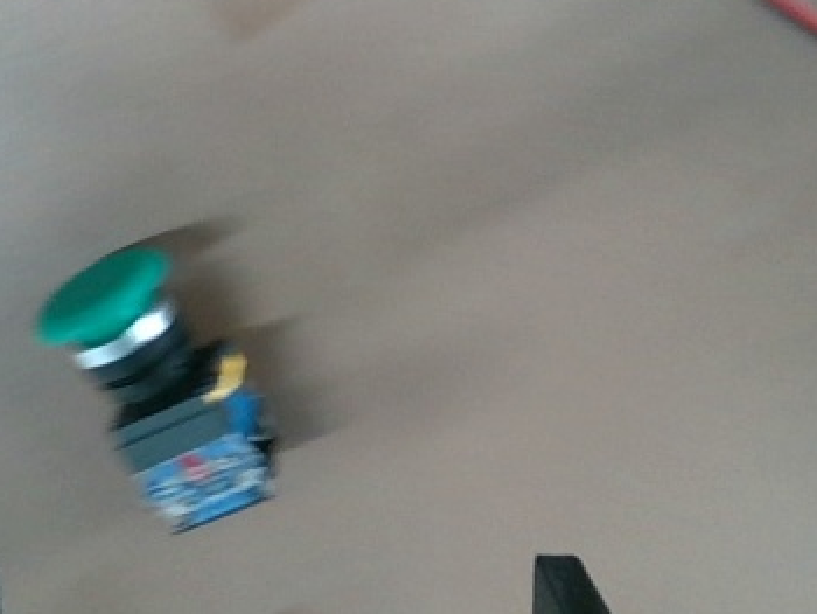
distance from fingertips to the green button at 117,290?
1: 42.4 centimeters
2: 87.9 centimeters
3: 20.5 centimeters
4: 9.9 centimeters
4: 9.9 centimeters

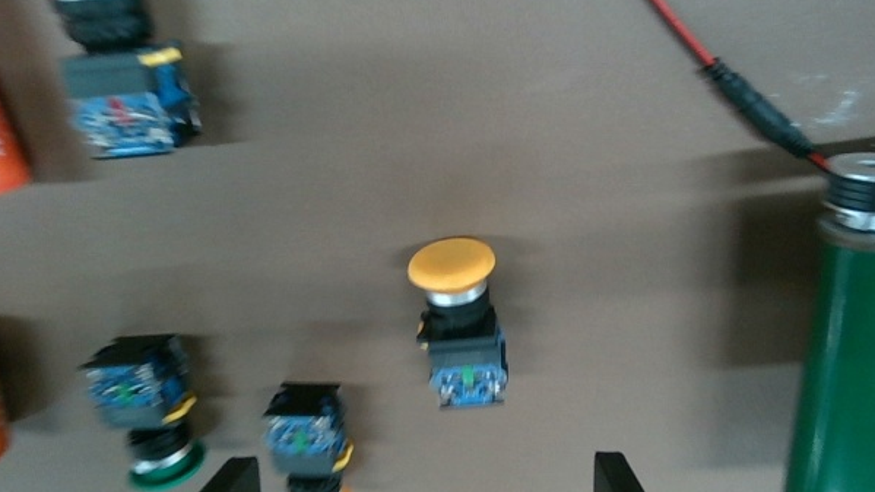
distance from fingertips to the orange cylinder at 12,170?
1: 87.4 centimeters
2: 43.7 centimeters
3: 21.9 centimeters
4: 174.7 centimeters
3: 21.9 centimeters

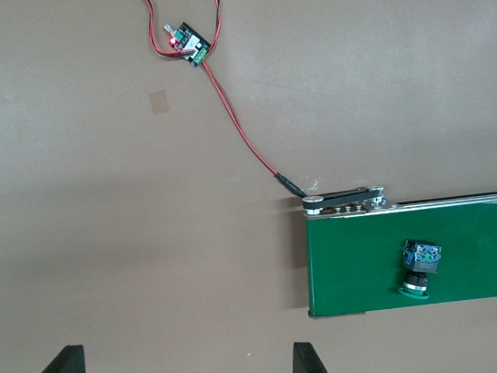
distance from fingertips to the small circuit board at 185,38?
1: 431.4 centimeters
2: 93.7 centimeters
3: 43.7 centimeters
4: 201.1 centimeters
3: 43.7 centimeters

